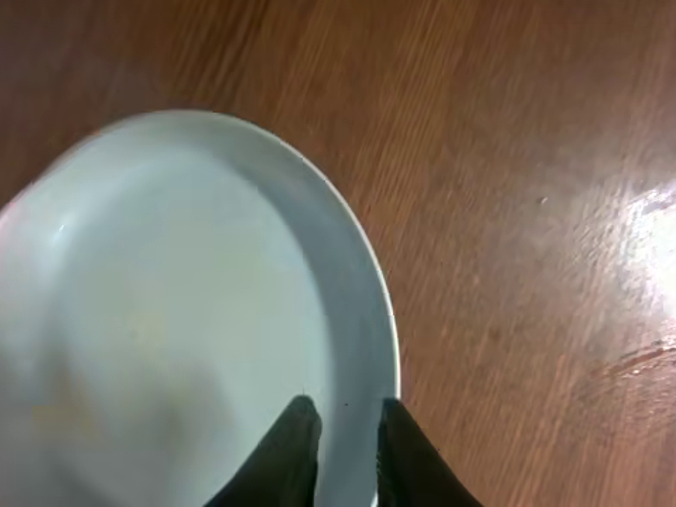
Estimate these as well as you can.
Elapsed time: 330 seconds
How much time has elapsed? 330 seconds have elapsed.
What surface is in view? It is a shiny brown surface with a wood grain.
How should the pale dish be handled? Grip the rim gently and keep it level.
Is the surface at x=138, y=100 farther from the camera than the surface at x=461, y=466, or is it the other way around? the surface at x=138, y=100
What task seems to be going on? The gripper seems to be reaching for the rim of a pale plate or shallow bowl.
